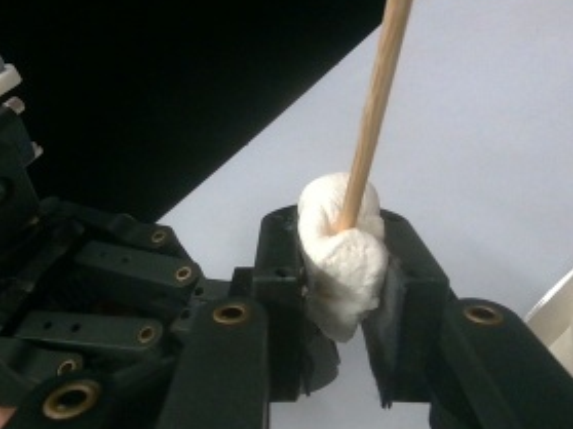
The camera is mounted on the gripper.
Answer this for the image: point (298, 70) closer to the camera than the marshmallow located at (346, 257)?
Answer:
Nope.
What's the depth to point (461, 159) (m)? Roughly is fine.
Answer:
0.29 metres.
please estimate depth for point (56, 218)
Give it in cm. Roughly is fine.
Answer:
15 centimetres.
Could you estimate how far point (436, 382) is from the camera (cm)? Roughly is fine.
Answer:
8 centimetres.
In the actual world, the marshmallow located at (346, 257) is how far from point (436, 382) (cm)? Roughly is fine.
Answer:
3 centimetres.
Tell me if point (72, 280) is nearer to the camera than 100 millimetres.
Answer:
Nope.
